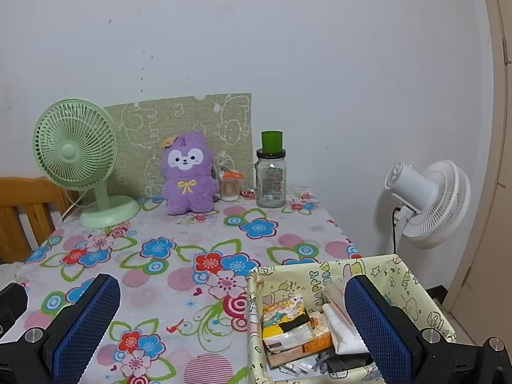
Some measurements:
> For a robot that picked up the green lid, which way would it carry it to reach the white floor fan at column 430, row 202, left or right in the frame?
right
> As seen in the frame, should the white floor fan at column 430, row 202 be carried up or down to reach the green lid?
up
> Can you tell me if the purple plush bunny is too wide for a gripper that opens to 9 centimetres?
yep
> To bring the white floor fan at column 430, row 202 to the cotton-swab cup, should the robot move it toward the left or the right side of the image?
left
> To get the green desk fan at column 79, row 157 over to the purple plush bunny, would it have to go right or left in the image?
right
